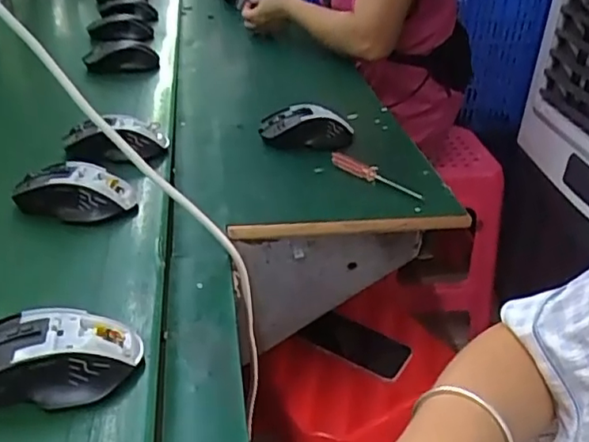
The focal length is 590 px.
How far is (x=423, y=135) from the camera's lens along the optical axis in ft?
4.01

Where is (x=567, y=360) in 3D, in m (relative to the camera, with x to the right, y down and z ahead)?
(0.164, 0.083, 0.351)

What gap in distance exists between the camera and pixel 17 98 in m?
1.22

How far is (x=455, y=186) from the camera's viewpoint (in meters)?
1.38

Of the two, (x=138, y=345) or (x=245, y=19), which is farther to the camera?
(x=245, y=19)

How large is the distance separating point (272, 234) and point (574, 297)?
30.3 centimetres

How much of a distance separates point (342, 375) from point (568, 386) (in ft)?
1.58

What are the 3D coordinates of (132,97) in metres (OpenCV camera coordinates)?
(-0.276, -0.212, 1.027)

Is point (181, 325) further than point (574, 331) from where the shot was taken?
Yes

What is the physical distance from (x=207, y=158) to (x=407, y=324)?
0.41 m

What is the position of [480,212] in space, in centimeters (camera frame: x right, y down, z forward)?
(44.6, -2.0, 141.1)

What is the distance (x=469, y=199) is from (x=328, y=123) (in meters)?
0.76

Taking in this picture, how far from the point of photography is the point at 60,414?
0.39m

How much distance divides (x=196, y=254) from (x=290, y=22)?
0.67 metres

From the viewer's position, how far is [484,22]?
149.8 cm

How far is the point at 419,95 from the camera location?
1130 mm

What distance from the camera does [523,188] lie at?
152.8 centimetres

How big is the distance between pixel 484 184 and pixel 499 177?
0.04 m

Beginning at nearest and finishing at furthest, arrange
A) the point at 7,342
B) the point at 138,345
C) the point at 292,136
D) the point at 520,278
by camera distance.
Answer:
the point at 7,342 → the point at 138,345 → the point at 292,136 → the point at 520,278

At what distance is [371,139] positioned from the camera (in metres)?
0.77

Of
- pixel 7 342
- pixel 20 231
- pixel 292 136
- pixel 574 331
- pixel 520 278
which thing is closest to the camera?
pixel 574 331

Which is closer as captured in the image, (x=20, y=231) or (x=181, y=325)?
(x=181, y=325)

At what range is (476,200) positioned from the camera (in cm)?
139.3
